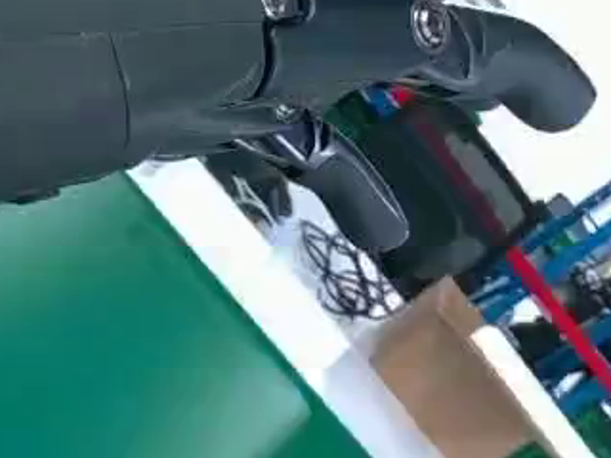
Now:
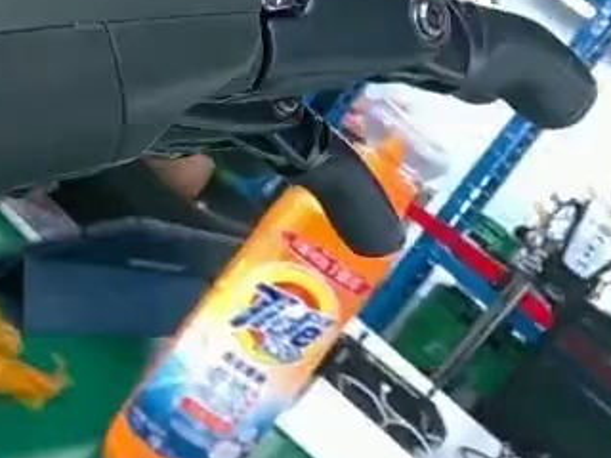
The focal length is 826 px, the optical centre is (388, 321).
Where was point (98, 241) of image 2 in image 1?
out of view
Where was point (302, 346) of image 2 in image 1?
hidden
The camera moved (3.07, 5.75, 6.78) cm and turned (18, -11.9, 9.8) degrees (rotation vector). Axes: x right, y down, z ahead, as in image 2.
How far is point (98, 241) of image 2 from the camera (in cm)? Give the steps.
Match in image 1: out of view, so can't triangulate
Depth ≈ 57.8 cm
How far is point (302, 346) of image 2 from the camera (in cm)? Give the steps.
Match in image 1: hidden, so can't triangulate
Depth ≈ 47.1 cm
